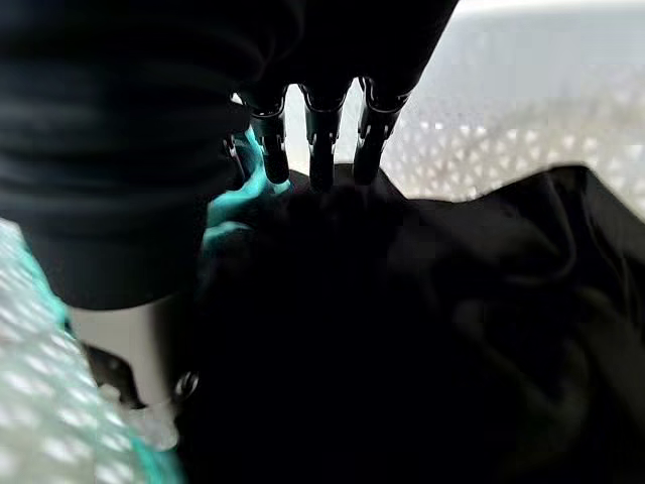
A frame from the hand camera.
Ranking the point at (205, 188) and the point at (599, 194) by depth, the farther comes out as the point at (599, 194).
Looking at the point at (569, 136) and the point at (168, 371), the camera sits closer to the point at (168, 371).
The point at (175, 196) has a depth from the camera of 6.1 cm.
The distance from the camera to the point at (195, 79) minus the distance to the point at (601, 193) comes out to -12.1 cm.
